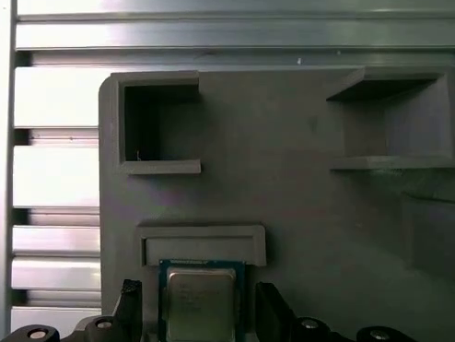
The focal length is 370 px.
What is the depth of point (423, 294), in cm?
16.7
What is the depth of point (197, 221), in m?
0.170
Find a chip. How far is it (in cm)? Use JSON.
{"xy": [200, 308], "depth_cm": 15.5}
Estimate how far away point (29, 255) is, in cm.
18.2
